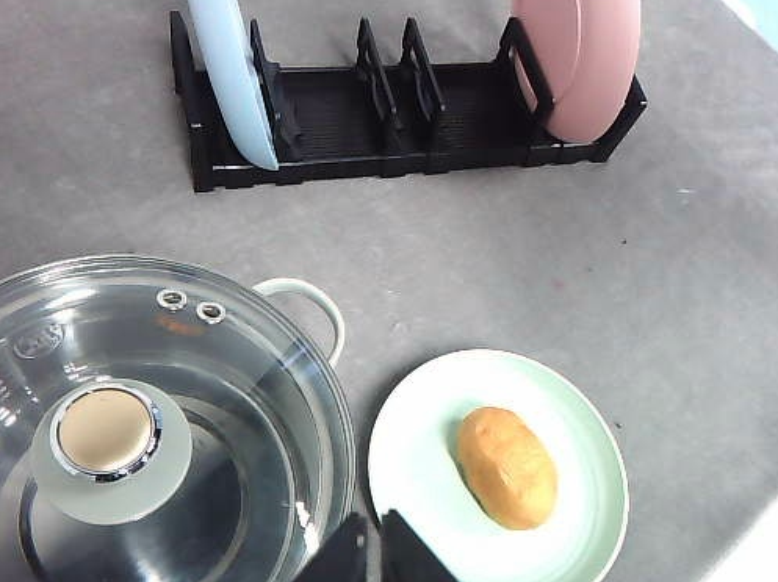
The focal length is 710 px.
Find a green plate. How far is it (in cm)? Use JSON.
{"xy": [410, 454], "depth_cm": 55.1}
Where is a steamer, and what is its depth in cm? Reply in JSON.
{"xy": [97, 488], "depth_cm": 32.5}
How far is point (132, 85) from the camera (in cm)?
64.7
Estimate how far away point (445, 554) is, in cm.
52.5
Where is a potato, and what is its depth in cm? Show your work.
Pixel: (504, 468)
Edge pixels: (469, 412), (544, 523)
Size in the image = sqrt((544 - 469)^2 + (523 - 412)^2) = 134 px
Real size: about 9.7 cm
Distance from the camera = focal length * real size / size in the image = 710 * 9.7 / 134 = 51.4 cm
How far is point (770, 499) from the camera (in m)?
0.60
